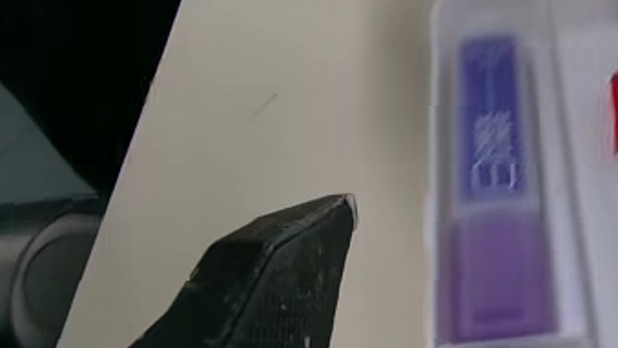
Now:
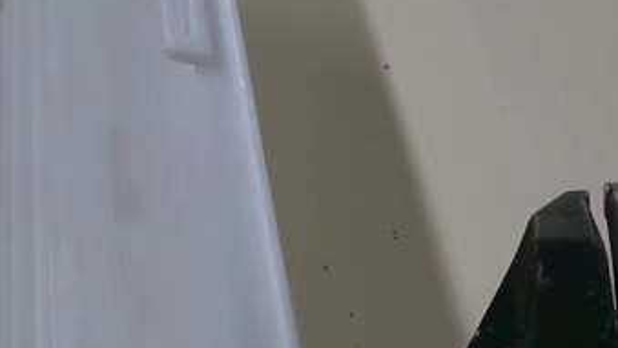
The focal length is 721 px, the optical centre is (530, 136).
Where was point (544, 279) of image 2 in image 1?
on the gripper
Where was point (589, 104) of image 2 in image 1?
out of view
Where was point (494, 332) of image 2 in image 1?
on the gripper
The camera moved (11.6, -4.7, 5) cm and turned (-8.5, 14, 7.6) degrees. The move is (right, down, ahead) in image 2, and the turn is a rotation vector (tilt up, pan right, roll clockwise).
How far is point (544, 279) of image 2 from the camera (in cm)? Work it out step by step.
Match in image 1: it moves with the camera, so can't triangulate
Estimated depth ≈ 7.3 cm
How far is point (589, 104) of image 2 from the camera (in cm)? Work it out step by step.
Match in image 1: out of view, so can't triangulate
Estimated depth ≈ 20.3 cm
